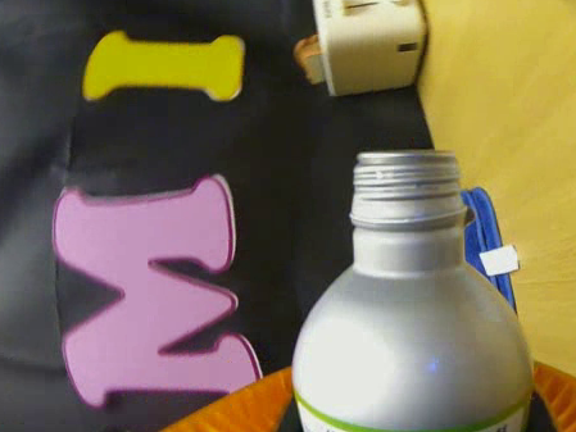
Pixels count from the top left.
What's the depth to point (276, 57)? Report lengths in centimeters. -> It's roughly 51.2 centimeters from the lens.
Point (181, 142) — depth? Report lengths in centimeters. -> The camera is 45.8 centimeters from point (181, 142).
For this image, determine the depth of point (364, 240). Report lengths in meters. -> The camera is 0.088 meters from point (364, 240).
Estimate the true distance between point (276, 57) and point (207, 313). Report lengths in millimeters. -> Approximately 370 millimeters.
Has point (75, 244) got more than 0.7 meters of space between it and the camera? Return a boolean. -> false
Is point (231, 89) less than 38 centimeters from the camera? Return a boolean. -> false
